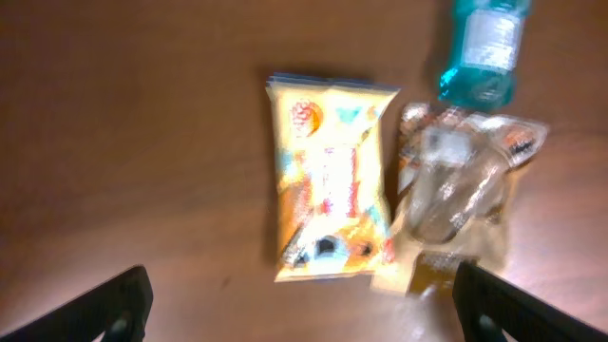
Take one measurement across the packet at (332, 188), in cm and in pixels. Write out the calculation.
Actual size ≈ 21.4 cm
Endpoints: (332, 80), (332, 276)
Size in pixels = 276 - 80 = 196 px
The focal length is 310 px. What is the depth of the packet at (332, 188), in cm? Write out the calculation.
Depth = focal length * actual size / size in pixels = 310 * 21.4 / 196 = 33.8 cm
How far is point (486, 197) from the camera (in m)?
0.35
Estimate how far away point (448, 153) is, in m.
0.35
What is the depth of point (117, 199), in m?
0.34
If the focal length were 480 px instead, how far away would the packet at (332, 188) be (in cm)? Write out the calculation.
Depth = focal length * actual size / size in pixels = 480 * 21.4 / 196 = 52.4 cm
